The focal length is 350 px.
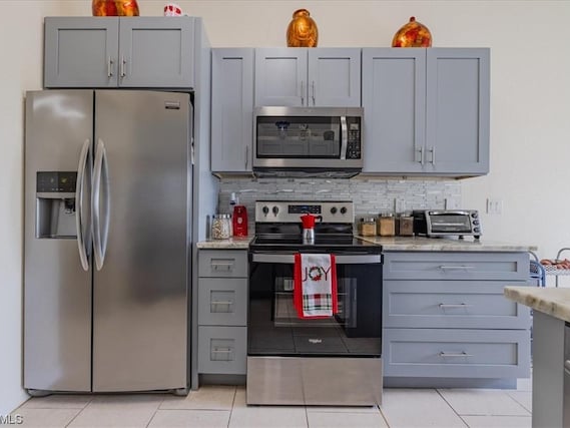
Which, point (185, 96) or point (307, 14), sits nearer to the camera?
point (185, 96)

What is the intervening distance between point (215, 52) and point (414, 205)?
6.04ft

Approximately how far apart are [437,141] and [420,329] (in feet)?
4.03

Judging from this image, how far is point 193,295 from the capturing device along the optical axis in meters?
2.04

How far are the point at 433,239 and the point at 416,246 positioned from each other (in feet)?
1.60

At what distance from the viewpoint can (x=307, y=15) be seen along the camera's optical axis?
2460mm

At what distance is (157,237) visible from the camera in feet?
6.38

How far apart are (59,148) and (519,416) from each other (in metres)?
2.86

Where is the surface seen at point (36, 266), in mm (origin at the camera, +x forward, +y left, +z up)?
(1893, 1359, -285)

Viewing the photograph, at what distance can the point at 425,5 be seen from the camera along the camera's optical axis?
278 cm

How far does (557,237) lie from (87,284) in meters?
3.36

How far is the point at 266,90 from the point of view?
2375 millimetres

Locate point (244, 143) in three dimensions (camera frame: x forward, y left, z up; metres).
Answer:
(2.38, 0.27, 0.48)

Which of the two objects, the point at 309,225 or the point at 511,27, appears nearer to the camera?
the point at 309,225

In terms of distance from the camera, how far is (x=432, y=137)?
94.7 inches

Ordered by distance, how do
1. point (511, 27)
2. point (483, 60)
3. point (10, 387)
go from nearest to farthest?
point (10, 387)
point (483, 60)
point (511, 27)

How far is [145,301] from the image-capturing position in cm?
193

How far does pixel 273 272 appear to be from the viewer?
6.37ft

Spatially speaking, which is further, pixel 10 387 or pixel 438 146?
pixel 438 146

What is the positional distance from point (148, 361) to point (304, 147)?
5.14ft

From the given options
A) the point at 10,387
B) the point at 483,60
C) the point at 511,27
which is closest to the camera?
the point at 10,387

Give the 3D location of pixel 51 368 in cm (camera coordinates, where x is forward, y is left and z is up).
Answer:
(189, 127, -84)

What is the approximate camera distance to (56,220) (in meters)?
1.97
